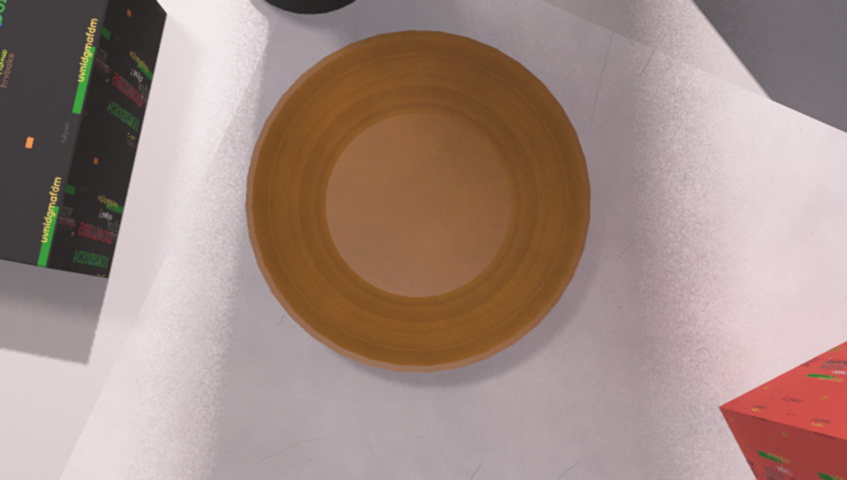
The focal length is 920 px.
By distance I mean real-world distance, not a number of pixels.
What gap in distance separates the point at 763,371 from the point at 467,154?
17.4cm

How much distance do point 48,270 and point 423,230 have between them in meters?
0.180

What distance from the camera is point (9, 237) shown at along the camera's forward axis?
368 mm

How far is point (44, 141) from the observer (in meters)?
0.372

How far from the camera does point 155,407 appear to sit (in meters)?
0.434

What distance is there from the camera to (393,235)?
0.438 metres

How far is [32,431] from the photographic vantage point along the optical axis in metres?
0.433

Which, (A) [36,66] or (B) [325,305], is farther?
(B) [325,305]

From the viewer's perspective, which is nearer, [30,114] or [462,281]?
[30,114]

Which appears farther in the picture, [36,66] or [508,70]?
[508,70]

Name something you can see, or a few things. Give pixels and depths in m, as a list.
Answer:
- plate [418, 201]: 0.440 m

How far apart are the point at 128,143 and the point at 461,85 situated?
0.159 metres

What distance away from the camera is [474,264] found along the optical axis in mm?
437

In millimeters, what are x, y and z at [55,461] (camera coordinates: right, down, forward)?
(-172, 104, 432)

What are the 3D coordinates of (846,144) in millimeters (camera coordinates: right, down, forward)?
(205, -46, 447)

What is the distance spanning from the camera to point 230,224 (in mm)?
443

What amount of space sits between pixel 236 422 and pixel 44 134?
156 mm

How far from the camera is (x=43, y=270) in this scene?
17.34 inches
